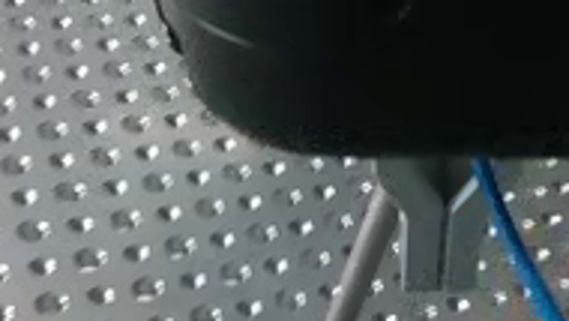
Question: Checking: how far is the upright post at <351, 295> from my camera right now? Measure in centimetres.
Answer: It's about 24.1 cm away.

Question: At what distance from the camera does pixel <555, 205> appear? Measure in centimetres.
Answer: That's 34.5 cm.

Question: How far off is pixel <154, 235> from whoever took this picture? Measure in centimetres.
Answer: I'd estimate 30.1 cm.

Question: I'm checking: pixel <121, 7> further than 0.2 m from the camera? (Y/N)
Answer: Y.

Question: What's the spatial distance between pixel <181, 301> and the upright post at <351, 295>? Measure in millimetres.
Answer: About 67 mm.

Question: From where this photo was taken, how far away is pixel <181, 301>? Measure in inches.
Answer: It's 11.2 in away.

